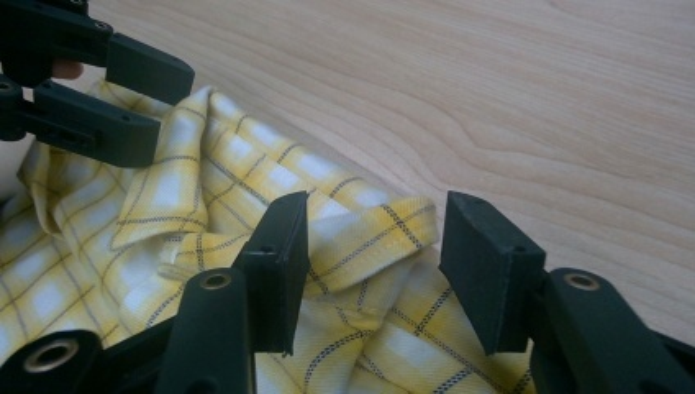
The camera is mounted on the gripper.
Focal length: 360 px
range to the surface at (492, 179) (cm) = 15
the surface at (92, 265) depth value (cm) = 17
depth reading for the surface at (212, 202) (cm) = 18
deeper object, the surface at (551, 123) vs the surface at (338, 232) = surface at (551, 123)
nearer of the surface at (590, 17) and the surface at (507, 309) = surface at (507, 309)
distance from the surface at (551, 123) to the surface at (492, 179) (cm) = 4
